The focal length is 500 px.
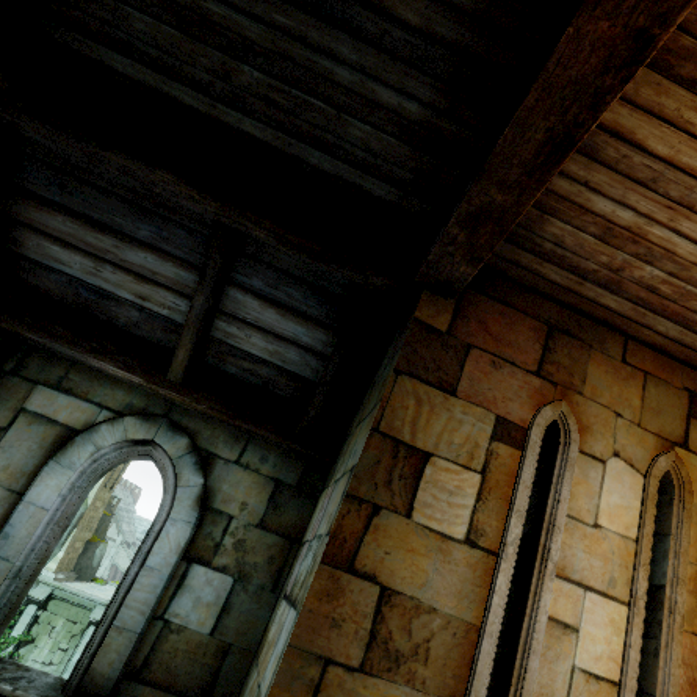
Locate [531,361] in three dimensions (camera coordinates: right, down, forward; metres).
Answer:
(1.37, 0.09, 3.59)

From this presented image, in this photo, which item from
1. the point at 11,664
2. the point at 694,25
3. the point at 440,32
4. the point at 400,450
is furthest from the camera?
the point at 11,664

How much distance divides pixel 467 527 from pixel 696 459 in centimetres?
195

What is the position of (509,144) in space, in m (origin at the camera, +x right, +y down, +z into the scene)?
(0.79, -0.98, 2.37)

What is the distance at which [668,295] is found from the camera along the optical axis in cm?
326

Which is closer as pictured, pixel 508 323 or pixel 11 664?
pixel 508 323

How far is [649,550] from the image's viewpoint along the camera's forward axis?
124 inches

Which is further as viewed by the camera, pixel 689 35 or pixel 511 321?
pixel 511 321

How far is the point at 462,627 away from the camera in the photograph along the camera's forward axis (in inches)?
112

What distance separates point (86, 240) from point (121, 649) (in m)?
3.25

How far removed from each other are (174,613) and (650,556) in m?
3.65

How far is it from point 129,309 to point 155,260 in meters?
0.53

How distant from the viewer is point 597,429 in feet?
11.4

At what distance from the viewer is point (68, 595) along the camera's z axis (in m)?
30.1

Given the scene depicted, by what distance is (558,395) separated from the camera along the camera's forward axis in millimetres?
3520

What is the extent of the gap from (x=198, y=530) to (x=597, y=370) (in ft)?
11.7

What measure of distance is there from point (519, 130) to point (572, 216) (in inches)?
38.8

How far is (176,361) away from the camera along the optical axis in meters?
4.48

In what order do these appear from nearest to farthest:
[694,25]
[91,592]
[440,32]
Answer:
[694,25] → [440,32] → [91,592]

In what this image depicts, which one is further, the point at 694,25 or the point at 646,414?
the point at 646,414

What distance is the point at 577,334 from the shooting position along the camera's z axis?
3.75 metres

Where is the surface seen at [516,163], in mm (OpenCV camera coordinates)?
(845, -922, 2440)

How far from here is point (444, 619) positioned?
285cm
